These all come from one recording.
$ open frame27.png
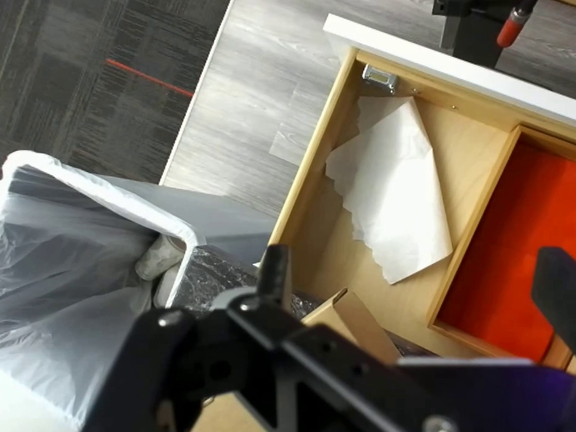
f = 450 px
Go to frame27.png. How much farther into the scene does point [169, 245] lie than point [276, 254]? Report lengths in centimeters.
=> Approximately 101.7 centimetres.
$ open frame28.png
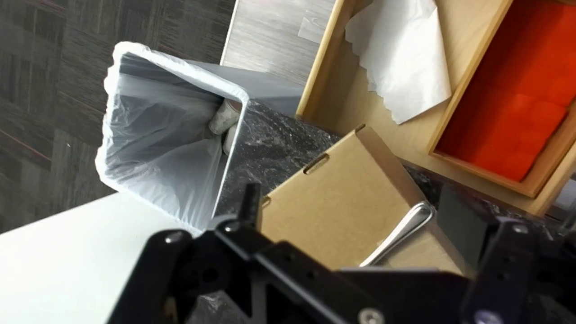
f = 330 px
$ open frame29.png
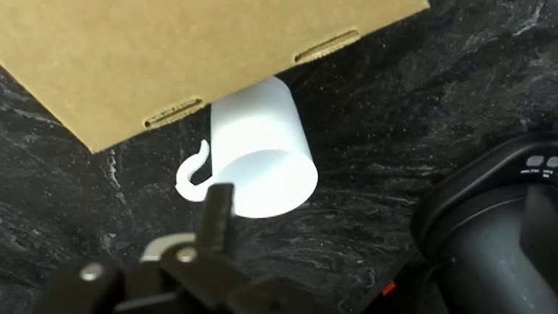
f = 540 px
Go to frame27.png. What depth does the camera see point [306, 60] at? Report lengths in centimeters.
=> It's roughly 135.9 centimetres from the lens.
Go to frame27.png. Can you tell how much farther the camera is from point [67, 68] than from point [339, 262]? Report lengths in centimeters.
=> Point [67, 68] is 100.4 centimetres farther back.
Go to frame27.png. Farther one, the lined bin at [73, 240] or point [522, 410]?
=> That's the lined bin at [73, 240].
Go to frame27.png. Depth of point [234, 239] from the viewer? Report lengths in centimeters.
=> The depth is 84.1 centimetres.
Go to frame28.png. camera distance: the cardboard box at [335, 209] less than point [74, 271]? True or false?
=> true
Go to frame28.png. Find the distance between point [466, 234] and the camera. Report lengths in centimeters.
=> The camera is 13.7 centimetres from point [466, 234].
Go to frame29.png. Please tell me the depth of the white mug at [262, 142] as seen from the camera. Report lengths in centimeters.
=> Maybe 33.1 centimetres.
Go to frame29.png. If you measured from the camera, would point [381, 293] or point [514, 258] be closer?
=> Point [514, 258], by the look of it.
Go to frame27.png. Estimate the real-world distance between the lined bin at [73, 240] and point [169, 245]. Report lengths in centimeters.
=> Close to 25.8 centimetres.
